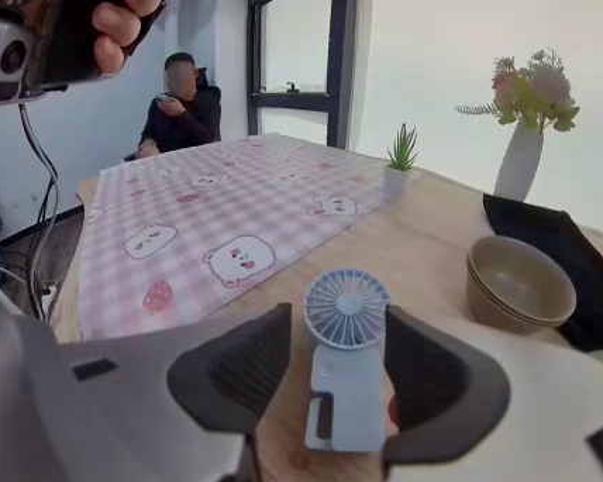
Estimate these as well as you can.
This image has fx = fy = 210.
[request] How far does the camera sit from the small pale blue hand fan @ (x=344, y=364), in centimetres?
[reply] 13.3 centimetres.
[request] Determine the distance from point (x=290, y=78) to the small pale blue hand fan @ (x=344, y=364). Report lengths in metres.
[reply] 1.587 metres.
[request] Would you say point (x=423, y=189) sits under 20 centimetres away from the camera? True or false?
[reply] False.
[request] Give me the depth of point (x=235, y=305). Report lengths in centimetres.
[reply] 21.5 centimetres.
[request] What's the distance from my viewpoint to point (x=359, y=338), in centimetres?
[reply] 14.5 centimetres.
